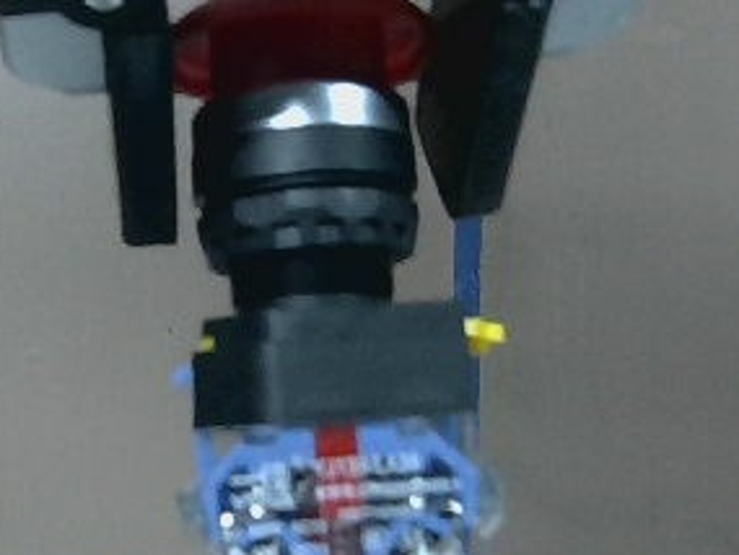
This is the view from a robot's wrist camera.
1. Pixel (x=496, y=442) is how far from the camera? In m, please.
0.445 m
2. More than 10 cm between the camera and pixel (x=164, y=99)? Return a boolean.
true
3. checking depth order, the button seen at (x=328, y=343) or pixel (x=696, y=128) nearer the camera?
the button seen at (x=328, y=343)
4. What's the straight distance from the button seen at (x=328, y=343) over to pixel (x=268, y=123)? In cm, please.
2.9 cm
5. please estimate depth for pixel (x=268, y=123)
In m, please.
0.151 m
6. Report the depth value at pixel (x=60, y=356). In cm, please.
43.5 cm
